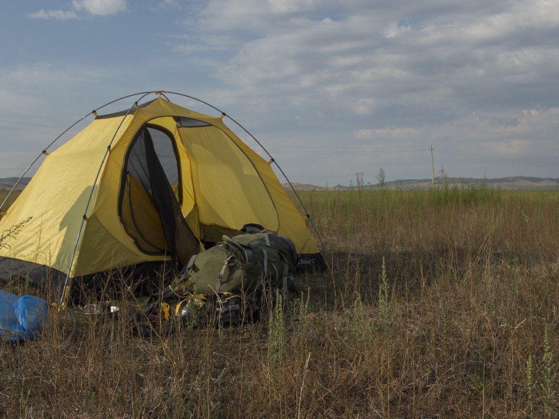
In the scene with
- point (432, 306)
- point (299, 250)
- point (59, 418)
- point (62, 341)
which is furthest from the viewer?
point (299, 250)

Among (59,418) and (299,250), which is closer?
(59,418)

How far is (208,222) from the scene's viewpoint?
6330mm

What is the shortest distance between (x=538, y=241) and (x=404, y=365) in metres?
4.22

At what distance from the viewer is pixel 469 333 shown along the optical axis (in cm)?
340

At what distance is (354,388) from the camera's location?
2.77 m

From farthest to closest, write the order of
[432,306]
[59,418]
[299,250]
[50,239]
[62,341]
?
1. [299,250]
2. [50,239]
3. [432,306]
4. [62,341]
5. [59,418]

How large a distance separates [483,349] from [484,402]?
88 cm

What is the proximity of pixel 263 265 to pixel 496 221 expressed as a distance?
15.5 ft

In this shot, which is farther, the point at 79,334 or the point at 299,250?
the point at 299,250

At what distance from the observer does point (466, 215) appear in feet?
29.9

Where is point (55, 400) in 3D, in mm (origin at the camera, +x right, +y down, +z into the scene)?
(-1228, 1044, 2525)

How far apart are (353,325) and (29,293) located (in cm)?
327

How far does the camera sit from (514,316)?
3.65 metres

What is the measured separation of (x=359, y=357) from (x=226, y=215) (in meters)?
3.61

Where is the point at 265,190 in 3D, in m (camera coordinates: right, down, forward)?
(-0.19, -0.26, 6.30)

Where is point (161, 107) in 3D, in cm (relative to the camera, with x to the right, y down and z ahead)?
(-149, -127, 563)

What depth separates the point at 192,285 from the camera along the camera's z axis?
14.5ft

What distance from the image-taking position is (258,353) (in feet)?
10.8

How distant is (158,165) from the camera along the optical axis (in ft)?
17.3

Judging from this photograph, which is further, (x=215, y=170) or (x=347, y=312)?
(x=215, y=170)

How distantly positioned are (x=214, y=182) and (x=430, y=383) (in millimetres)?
4144

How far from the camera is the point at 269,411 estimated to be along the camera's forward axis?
7.99ft
